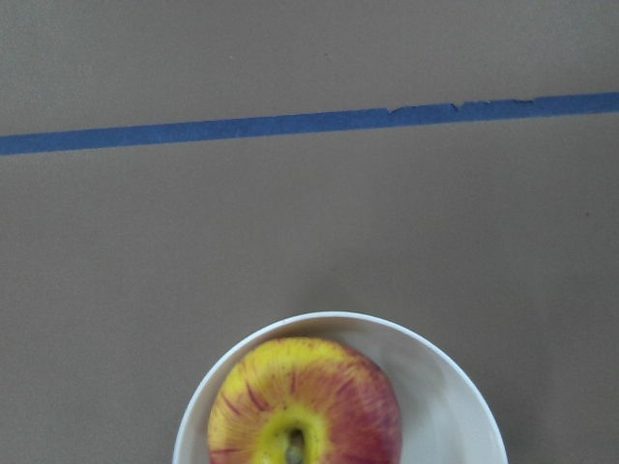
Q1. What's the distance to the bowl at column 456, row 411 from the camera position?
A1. 7.3 inches.

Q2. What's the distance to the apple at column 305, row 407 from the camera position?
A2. 6.2 inches.

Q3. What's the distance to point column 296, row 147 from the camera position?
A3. 8.6 inches.

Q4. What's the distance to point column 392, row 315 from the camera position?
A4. 8.3 inches.

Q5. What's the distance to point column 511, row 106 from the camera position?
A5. 8.4 inches.

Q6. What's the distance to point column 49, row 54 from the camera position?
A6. 9.0 inches.

